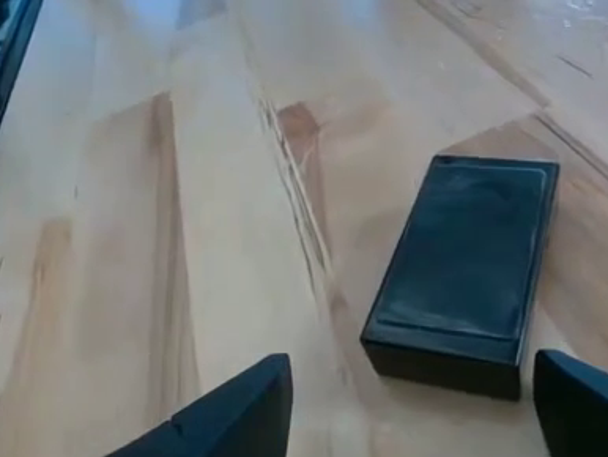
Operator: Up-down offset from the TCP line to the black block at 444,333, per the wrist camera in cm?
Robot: Up: 1.0cm
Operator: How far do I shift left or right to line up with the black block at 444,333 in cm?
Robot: Right: 0.3cm
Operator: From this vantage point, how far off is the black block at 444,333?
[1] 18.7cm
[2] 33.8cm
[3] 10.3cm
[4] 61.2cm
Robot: 3
